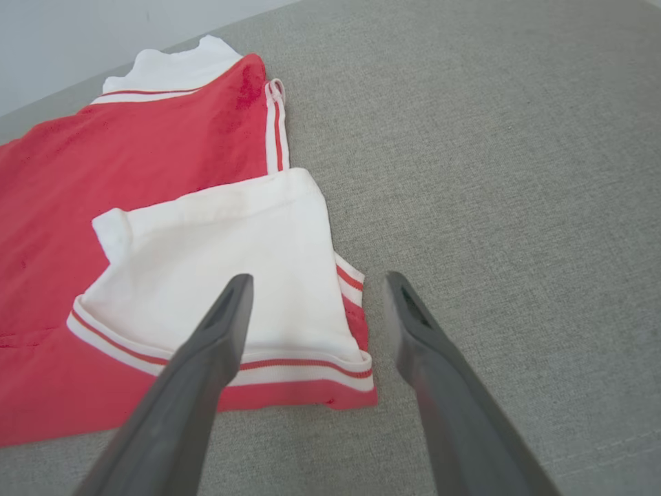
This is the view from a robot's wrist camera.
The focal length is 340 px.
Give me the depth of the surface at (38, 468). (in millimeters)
Depth: 156 mm.
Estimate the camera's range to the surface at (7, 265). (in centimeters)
Estimated at 21 cm.
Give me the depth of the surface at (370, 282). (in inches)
Approximately 7 in.
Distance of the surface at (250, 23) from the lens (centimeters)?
I'd say 37 cm.
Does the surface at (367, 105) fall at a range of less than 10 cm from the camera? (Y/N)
N
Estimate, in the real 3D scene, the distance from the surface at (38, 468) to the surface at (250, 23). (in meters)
Estimated: 0.41 m.
